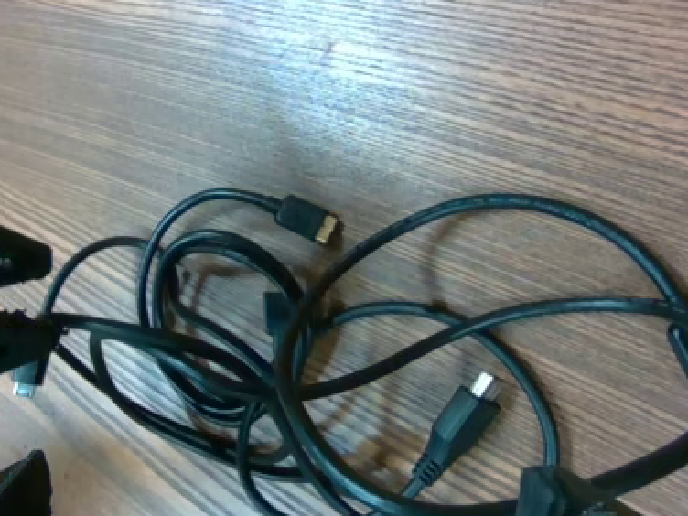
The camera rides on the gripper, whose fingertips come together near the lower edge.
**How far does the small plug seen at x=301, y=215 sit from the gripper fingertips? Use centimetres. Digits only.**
18.1

